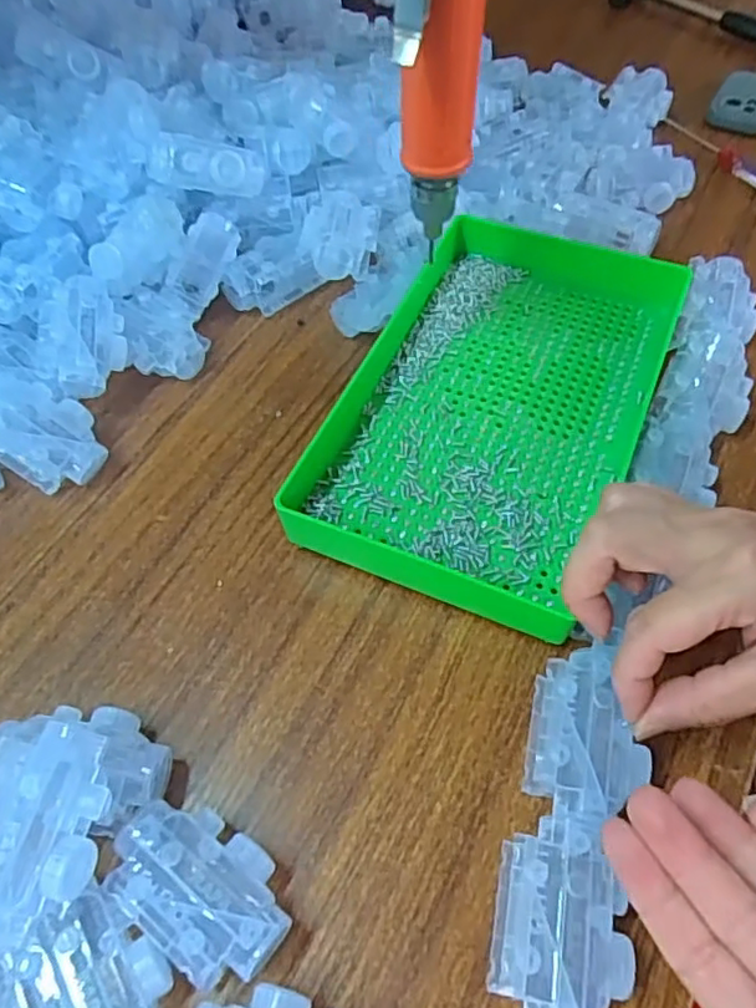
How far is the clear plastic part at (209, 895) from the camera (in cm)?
27.1
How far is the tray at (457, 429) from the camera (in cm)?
40.1
